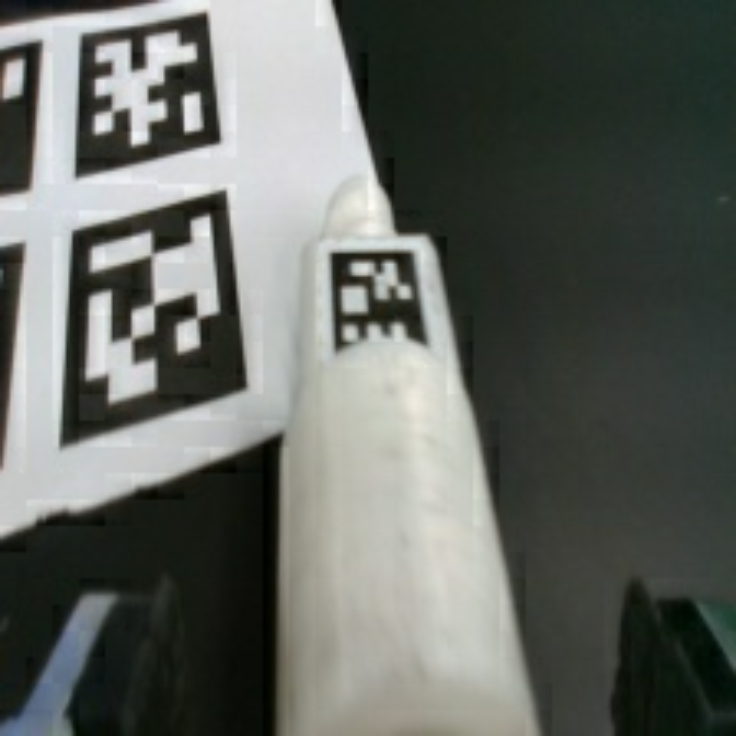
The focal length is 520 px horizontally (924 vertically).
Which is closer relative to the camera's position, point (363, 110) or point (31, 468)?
point (31, 468)

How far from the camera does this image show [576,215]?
0.565ft

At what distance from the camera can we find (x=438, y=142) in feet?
0.602

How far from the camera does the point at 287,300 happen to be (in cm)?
15.3

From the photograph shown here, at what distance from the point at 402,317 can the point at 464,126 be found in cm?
9.4

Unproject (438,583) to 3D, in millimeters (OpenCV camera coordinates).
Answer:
(9, 18, 75)

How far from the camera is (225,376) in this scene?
5.56 inches

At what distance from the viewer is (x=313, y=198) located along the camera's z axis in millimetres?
169

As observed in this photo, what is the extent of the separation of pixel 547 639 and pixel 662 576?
3.1 centimetres

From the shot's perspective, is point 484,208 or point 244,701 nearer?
point 244,701

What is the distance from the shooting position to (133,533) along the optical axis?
0.407 feet

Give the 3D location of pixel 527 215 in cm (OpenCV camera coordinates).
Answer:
(5.1, -2.7, 17.1)

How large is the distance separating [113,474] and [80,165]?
72 millimetres

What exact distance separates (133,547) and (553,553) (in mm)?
101

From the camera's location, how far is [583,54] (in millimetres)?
207

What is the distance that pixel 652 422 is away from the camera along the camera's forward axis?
5.60 inches

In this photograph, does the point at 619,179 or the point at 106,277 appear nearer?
the point at 106,277

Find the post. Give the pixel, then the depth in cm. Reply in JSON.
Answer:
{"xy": [395, 445], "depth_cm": 8.6}
